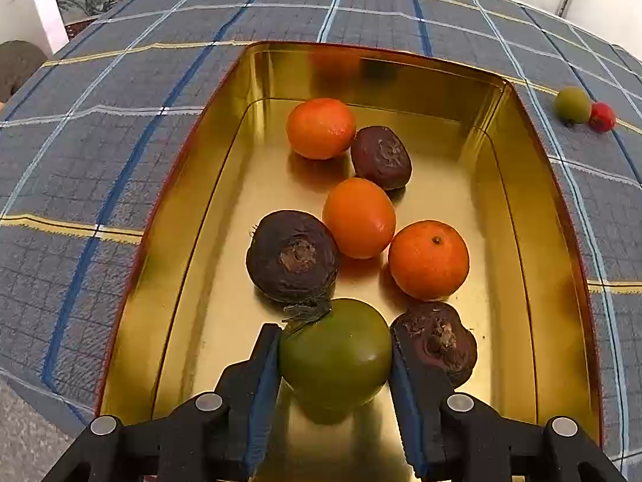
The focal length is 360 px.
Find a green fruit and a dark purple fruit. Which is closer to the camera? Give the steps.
Green fruit: at (335, 360), depth ≈ 9.6 cm
Dark purple fruit: at (293, 258), depth ≈ 14.6 cm
Compare the depths: 9.6 < 14.6
Answer: green fruit
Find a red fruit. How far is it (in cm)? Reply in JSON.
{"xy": [603, 116], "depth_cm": 25.2}
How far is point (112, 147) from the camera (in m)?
0.212
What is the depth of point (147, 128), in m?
0.223
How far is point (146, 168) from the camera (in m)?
0.202
